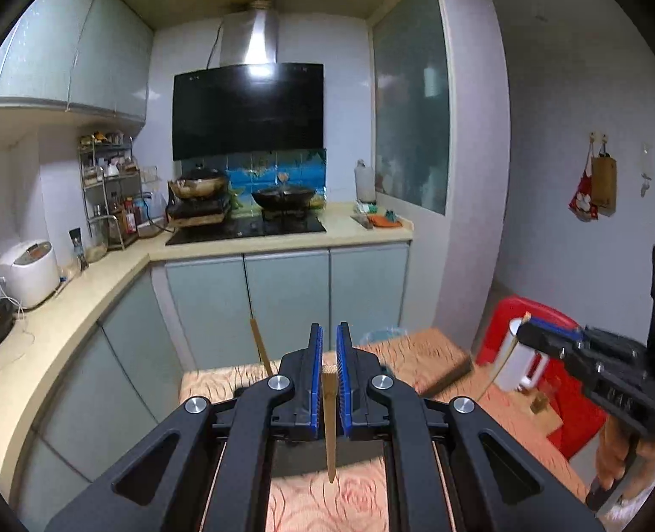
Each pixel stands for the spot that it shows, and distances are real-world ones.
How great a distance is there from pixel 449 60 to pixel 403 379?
3.423 feet

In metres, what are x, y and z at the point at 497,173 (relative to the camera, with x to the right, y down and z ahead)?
(0.679, -0.369, 0.846)

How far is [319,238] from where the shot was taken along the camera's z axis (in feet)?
3.606

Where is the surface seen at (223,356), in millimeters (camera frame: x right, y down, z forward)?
(-534, 464, 1228)

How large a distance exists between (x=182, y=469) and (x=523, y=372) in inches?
37.66

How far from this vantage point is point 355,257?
1164 millimetres

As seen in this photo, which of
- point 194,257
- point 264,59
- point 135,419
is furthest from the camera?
point 264,59

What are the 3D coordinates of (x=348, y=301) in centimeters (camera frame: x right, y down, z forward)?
(10.2, 17.1, 124.9)

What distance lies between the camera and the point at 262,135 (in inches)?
49.79

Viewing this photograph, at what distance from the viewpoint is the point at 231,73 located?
1.073 meters

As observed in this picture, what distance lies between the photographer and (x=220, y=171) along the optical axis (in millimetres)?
1189

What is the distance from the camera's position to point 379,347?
2.013ft

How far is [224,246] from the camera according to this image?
1.027m

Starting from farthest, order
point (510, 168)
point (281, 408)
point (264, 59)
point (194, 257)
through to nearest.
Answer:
1. point (510, 168)
2. point (264, 59)
3. point (194, 257)
4. point (281, 408)

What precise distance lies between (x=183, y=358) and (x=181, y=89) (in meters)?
1.466

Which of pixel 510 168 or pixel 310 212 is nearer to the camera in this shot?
pixel 310 212

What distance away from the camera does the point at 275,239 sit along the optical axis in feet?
3.522

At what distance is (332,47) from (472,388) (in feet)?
5.911

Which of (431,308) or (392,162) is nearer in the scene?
(431,308)

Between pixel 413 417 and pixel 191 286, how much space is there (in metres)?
1.166

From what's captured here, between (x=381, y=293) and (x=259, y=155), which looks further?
(x=259, y=155)

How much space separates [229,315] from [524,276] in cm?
226.5

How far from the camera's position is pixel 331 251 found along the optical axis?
112.7 cm
